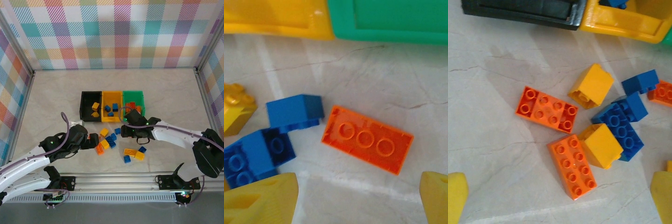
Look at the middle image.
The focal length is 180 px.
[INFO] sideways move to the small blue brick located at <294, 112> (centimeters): 4 left
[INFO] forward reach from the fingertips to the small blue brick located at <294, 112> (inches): 2
